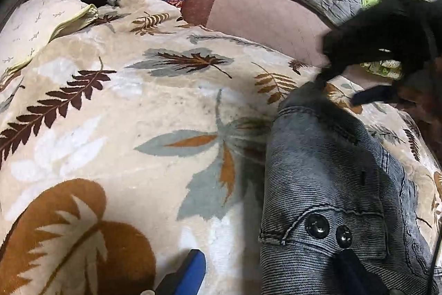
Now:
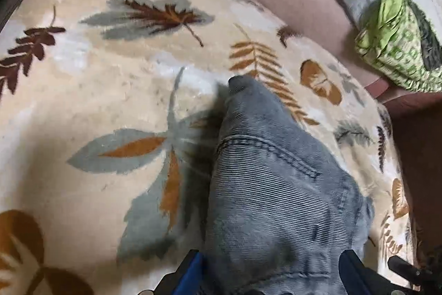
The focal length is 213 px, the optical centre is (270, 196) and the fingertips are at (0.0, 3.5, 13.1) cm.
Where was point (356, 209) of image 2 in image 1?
[399, 178]
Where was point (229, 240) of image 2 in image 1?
[288, 175]
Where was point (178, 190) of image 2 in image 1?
[233, 170]
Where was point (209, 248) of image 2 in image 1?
[269, 187]
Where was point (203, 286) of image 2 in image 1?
[264, 225]
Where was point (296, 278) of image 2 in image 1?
[351, 214]
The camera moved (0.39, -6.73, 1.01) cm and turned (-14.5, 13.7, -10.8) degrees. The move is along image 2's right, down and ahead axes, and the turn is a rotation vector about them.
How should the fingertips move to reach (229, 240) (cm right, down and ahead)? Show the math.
Match in image 1: (288, 175)
Lens distortion: small
With the camera's turn undone = (288, 175) rotated by (14.5, -13.7, 10.8) degrees = (246, 117)
Parallax in y = 117 − 240 = -123 px
Pixels from centre = 117 − 196 = -79 px
Depth = (focal length × move down − pixels from centre × move ahead) ÷ parallax = (213 × (-6.73) − (-79) × 1.01) ÷ (-123) = (-1433.49 − (-79.79)) ÷ (-123) = -1353.7 ÷ (-123) = 11.0 cm
Right of the camera = (x − centre x) × depth ÷ focal length = (229 − 270) × 11.0 ÷ 213 = -2.1 cm
Down from the camera = (y − centre y) × depth ÷ focal length = (240 − 196) × 11.0 ÷ 213 = 2.3 cm
Offset = (right, down, depth) − fingertips = (-2.1, 2.3, 11.0) − (0.0, 3.5, 13.1) = (-2.1, -1.2, -2.1) cm
Between the fingers? maybe
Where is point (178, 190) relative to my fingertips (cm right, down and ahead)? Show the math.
Match in image 1: (233, 170)
Lens distortion: small
With the camera's turn undone = (233, 170) rotated by (14.5, -13.7, 10.8) degrees = (184, 95)
Parallax in y = 95 − 190 = -95 px
Pixels from centre = 95 − 196 = -101 px
Depth = (focal length × move down − pixels from centre × move ahead) ÷ parallax = (213 × (-6.73) − (-101) × 1.01) ÷ (-95) = (-1433.49 − (-102.01)) ÷ (-95) = -1331.48 ÷ (-95) = 14.0 cm
Right of the camera ≈ -6.5 cm
Down from the camera ≈ -0.4 cm
Offset = (right, down, depth) − fingertips = (-6.5, -0.4, 14.0) − (0.0, 3.5, 13.1) = (-6.5, -3.9, 0.9) cm
Between the fingers? no
